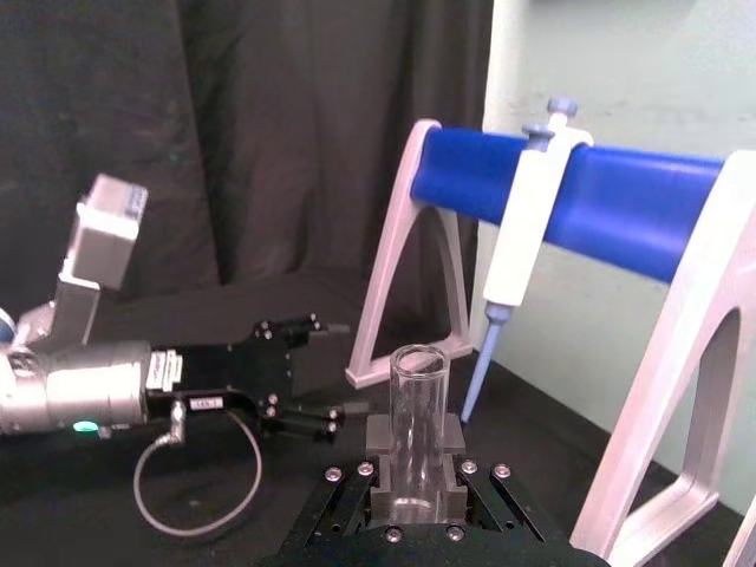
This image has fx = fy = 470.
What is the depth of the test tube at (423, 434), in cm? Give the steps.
Physical size: about 1.6 cm
Edges: (391, 434), (443, 434)
Apparent size = 443 - 391 = 52 px
Depth = focal length * physical size / apparent size = 470 * 1.6 / 52 = 14.5 cm
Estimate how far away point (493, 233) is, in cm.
87.3
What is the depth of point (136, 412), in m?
0.30
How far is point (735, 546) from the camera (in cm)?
26.1
